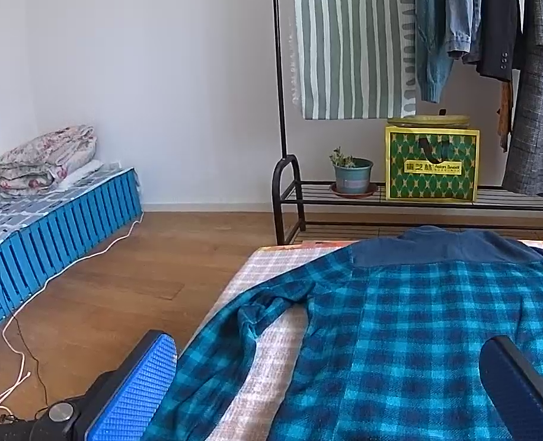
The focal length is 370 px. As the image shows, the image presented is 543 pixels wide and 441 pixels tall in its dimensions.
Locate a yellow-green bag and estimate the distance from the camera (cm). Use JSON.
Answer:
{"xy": [431, 164], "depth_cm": 116.4}

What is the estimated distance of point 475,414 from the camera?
347mm

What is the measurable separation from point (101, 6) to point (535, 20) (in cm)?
217.4

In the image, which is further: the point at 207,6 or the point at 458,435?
the point at 207,6

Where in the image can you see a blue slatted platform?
(3, 267)

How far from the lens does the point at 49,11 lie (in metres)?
1.84

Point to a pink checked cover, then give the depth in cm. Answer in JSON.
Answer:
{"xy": [235, 421], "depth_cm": 44.3}

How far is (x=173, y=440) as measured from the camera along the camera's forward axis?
41.4 centimetres

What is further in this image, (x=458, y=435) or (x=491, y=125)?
(x=491, y=125)

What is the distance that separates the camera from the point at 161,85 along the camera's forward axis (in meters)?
1.85

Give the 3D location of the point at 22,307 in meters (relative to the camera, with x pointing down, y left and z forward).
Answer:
(0.363, 1.109, 1.302)

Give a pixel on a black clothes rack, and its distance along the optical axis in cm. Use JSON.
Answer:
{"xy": [278, 55], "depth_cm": 127.8}

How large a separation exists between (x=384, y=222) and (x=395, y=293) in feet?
3.26

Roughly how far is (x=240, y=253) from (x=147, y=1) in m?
1.46

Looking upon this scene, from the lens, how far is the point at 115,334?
1.11 meters

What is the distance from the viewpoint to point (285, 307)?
65.3 cm

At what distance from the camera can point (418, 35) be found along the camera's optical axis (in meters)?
0.92

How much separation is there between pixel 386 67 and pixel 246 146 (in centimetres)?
89.6

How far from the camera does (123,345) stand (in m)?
1.06

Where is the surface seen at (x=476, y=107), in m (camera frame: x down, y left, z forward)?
(-0.477, -0.825, 1.284)

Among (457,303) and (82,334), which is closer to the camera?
(457,303)
